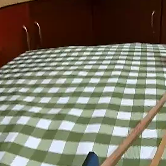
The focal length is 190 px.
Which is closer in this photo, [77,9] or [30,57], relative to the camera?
[30,57]

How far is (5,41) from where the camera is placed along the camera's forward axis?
59.5 centimetres

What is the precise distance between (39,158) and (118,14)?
805 millimetres

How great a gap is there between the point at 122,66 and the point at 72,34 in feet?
1.821

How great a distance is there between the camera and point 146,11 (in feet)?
2.449

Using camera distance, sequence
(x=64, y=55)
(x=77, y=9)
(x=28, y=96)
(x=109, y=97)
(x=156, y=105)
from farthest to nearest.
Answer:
(x=77, y=9) > (x=64, y=55) > (x=28, y=96) > (x=109, y=97) > (x=156, y=105)

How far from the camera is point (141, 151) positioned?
0.500 ft

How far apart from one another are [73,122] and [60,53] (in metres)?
0.296

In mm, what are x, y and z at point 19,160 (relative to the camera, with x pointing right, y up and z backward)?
(-64, -69, -163)

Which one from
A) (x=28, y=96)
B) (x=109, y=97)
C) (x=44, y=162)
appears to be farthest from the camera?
(x=28, y=96)

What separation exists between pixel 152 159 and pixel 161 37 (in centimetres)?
71.3

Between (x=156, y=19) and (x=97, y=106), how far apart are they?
0.647m

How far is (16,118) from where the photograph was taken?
225 mm

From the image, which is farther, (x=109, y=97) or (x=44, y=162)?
(x=109, y=97)

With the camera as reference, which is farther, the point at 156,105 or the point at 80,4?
the point at 80,4

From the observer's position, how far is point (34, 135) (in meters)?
0.193

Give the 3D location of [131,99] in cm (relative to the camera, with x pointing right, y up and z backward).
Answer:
(6.1, -2.1, -23.4)

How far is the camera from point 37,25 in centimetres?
69.0

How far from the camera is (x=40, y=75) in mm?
352

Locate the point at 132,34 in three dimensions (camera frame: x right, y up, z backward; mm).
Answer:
(216, 225, -834)

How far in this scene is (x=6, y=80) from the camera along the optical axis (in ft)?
1.195

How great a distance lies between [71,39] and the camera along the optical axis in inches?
33.53

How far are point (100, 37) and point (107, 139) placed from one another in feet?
2.746
